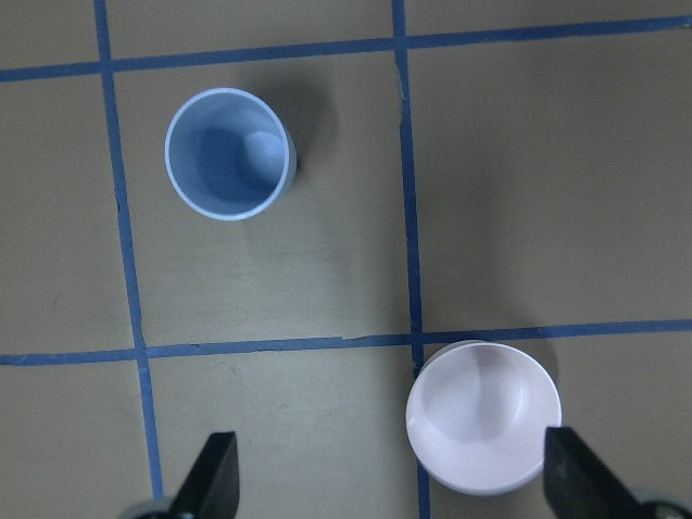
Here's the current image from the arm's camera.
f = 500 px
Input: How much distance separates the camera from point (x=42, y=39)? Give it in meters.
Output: About 0.412 m
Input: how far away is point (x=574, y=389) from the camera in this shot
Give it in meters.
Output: About 0.429 m
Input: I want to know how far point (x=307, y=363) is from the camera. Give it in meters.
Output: About 0.437 m
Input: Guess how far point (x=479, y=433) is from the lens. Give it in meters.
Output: About 0.435 m
